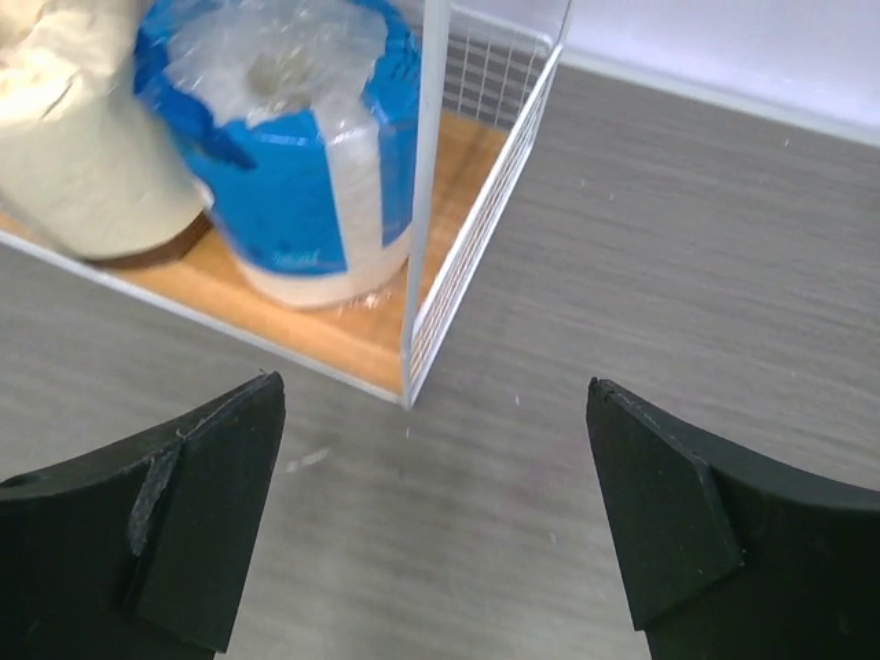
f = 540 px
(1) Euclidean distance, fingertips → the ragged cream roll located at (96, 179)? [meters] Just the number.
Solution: 0.180
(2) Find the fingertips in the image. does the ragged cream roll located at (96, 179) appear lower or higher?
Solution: higher
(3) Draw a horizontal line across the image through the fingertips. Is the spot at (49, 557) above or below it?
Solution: below
